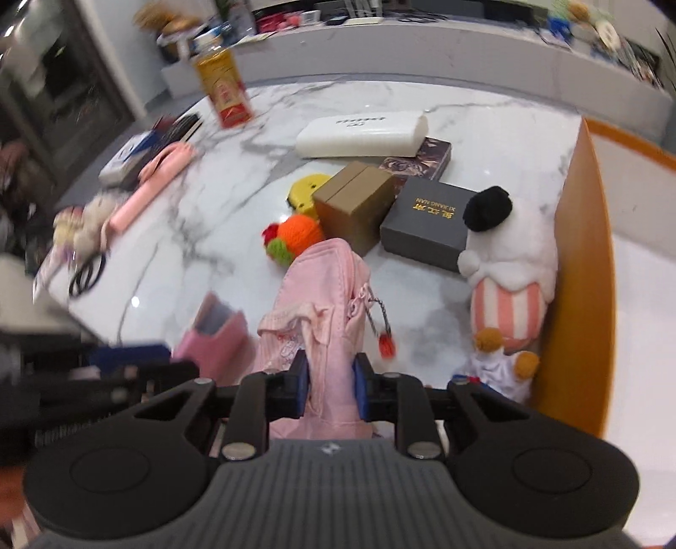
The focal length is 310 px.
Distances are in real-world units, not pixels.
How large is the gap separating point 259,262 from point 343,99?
375 millimetres

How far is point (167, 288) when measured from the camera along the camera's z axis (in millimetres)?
268

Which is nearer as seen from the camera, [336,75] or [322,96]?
[322,96]

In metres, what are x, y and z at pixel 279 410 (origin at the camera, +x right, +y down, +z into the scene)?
(-0.019, 0.037, 0.091)

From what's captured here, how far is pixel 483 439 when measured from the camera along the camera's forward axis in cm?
5.9

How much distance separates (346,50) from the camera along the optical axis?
121.0cm

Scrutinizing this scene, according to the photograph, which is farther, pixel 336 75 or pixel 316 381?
pixel 336 75

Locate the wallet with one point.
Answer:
(215, 333)

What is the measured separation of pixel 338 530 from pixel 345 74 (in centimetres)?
166.8

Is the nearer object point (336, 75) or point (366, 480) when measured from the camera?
point (366, 480)

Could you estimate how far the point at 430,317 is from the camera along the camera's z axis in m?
0.234

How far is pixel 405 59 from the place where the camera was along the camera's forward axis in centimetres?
122.4

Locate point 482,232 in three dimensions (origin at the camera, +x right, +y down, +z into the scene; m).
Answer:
(0.087, -0.036, 0.179)

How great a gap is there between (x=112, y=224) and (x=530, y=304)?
46.6 centimetres

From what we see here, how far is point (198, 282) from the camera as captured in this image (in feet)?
0.887

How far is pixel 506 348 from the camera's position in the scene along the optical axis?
17.1 cm

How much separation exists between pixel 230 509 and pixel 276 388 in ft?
0.188

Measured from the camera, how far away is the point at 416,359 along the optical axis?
0.217 m
